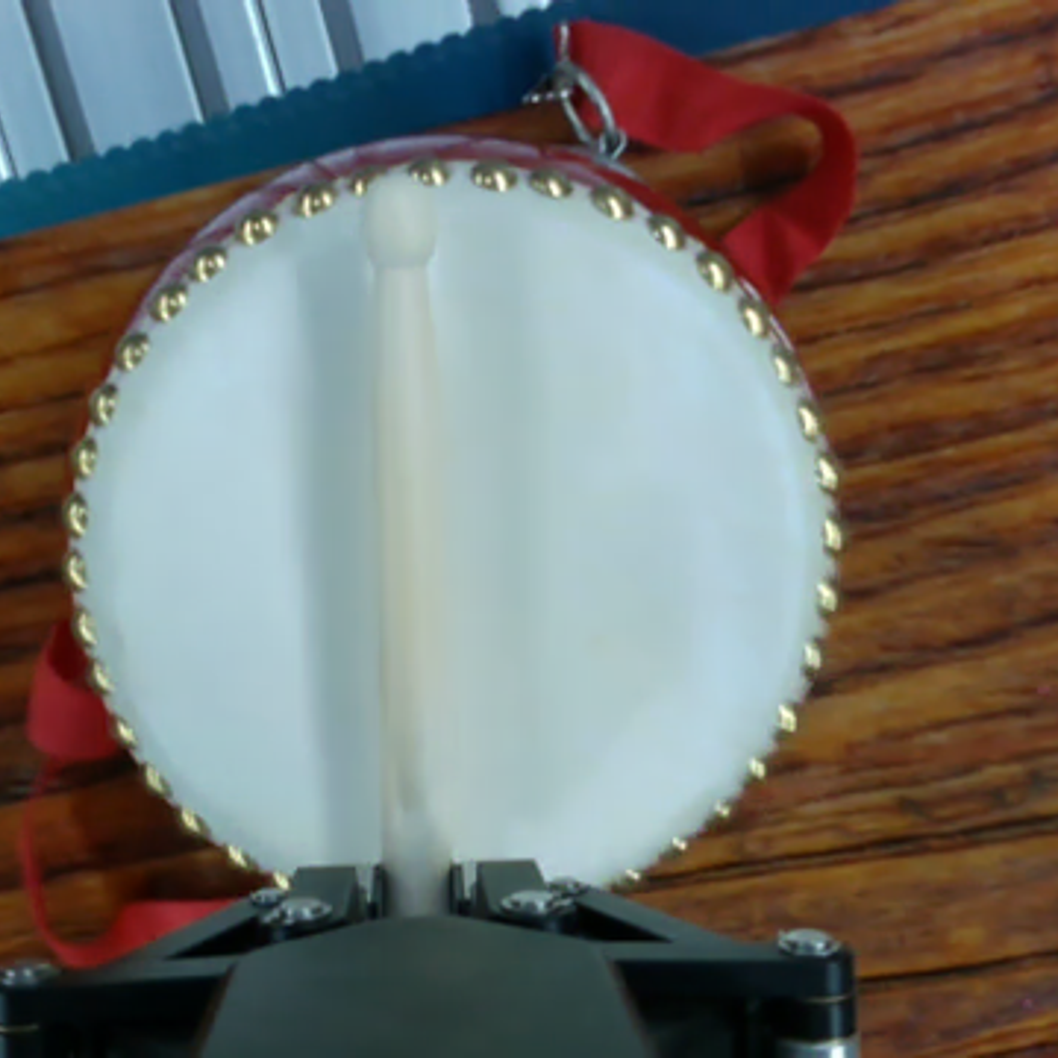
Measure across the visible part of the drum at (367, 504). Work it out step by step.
Actual span ≈ 16.0 cm
Edges: (72, 496), (833, 518)
Span in the image = sqrt((833 - 72)^2 + (518 - 496)^2) = 761 px
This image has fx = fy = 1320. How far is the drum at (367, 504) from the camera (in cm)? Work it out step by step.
Depth = focal length * actual span / span in the image = 1320 * 16.0 / 761 = 27.8 cm
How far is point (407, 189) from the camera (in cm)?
26.3
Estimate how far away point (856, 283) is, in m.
0.38
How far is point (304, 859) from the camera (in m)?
0.29
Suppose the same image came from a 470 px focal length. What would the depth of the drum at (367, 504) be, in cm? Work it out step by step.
Depth = focal length * actual span / span in the image = 470 * 16.0 / 761 = 9.9 cm
